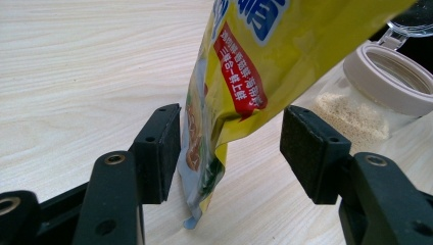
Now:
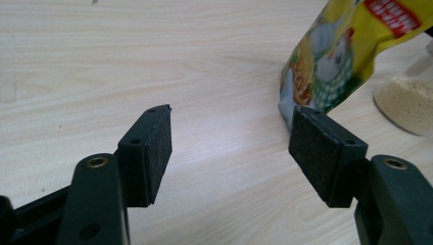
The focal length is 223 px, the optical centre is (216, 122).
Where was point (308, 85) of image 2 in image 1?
[199, 140]
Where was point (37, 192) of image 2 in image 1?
out of view
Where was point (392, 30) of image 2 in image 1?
[236, 103]
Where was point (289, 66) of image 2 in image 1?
[186, 107]
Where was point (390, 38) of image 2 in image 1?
[236, 116]
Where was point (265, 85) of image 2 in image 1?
hidden
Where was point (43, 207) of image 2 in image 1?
on the gripper
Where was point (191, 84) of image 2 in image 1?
[47, 153]
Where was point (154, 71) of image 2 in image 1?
out of view
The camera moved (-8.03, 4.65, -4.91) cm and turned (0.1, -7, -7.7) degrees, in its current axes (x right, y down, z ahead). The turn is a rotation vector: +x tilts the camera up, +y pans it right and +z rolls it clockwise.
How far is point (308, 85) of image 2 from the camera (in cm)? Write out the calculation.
In image 1: (199, 140)
Lens distortion: small
With the camera's turn undone = (199, 140) rotated by (-0.1, 7, 7.7) degrees = (224, 140)
Disparity in x = 224 - 308 = -84 px
Pixels from centre = 224 - 216 = 8 px
Depth = (focal length * move right - pixels from centre * move ahead) / disparity = (223 * (-8.03) - 8 * (-4.91)) / (-84) = (-1790.69 - (-39.28)) / (-84) = -1751.41 / (-84) = 20.9 cm
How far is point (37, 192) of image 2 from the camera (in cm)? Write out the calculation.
In image 1: out of view, so can't triangulate
Depth by eye: about 13.5 cm
